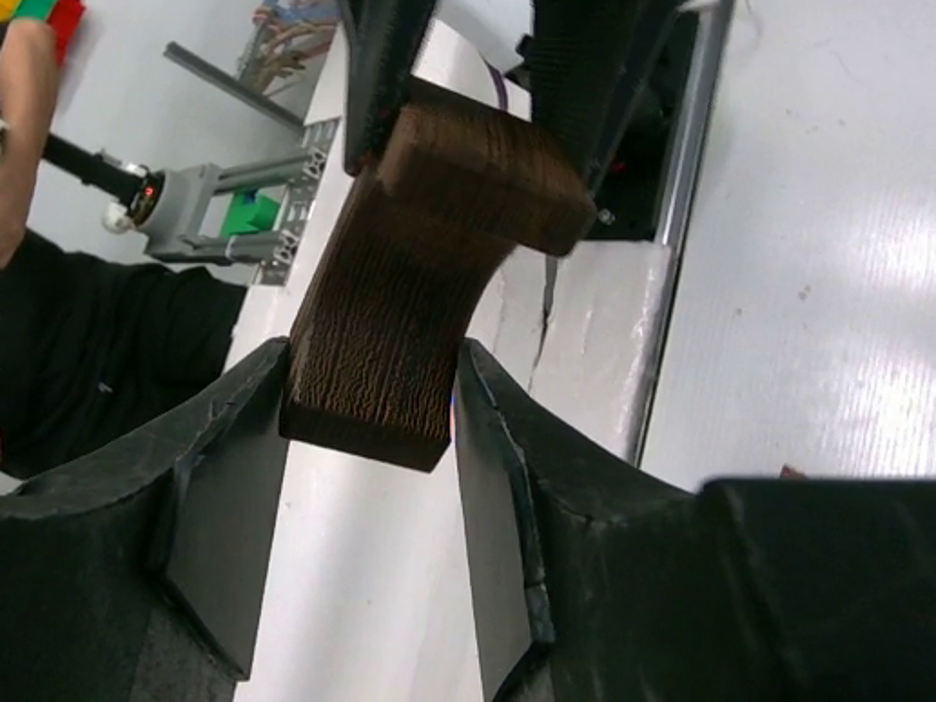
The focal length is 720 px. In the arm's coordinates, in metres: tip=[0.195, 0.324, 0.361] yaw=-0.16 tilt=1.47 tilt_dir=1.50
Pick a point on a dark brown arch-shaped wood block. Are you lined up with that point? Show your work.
Dark brown arch-shaped wood block: at (467, 184)
Spot straight below the gripper: (878, 560)
Error right in the image ≈ 0.048 m (measured in the arm's xy plane; from this camera angle, the point appears left of the landing spot)
Error up in the image ≈ 0.004 m
Image right, in the arm's axes = (cos(yaw), sin(yaw)) = (cos(-0.16), sin(-0.16)) = (0.987, -0.159)
Image up, in the arm's axes = (-sin(yaw), cos(yaw)) = (0.159, 0.987)
Move = error right * image right + error up * image up = 0.048 * (0.987, -0.159) + 0.004 * (0.159, 0.987) = (0.048, -0.004) m
New position = tip + move = (0.195, 0.324) + (0.048, -0.004) = (0.243, 0.320) m
Length of the move = sqrt(0.048^2 + (-0.004)^2) = 0.048 m
Lined up (within 0.02 m)? 0.048 >= 0.02, so no
